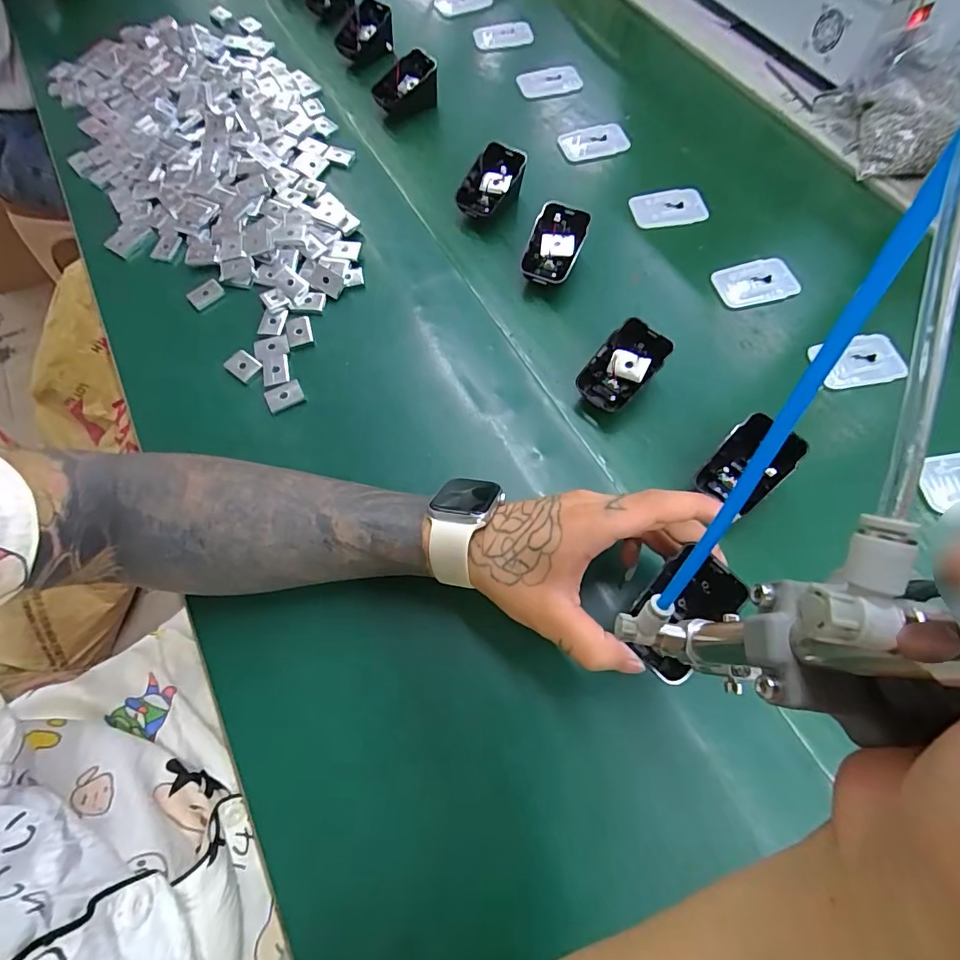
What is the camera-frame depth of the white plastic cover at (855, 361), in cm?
39.7
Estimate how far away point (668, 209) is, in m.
0.469
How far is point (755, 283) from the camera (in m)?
0.427
